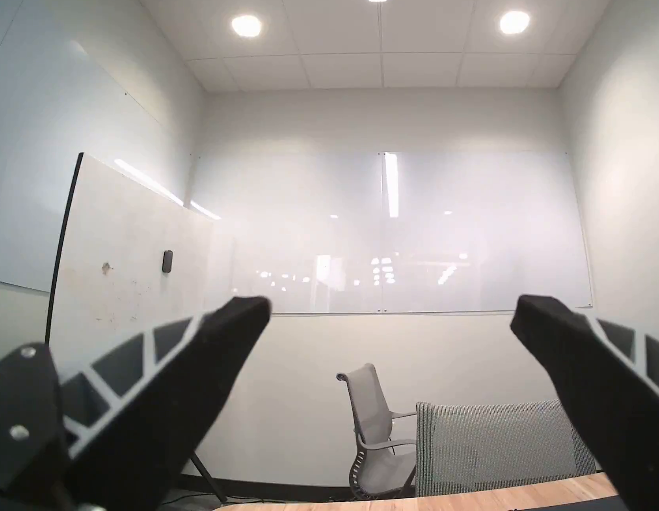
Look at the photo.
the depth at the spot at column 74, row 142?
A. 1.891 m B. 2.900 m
A.
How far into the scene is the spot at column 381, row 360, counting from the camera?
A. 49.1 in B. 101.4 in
B.
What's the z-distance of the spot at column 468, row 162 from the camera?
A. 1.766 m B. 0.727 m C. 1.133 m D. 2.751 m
D.
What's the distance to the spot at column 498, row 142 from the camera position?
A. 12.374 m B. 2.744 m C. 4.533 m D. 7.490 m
B.
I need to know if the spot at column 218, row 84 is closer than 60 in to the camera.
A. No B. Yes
A.
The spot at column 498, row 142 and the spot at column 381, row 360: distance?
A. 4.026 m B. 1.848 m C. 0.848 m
B.
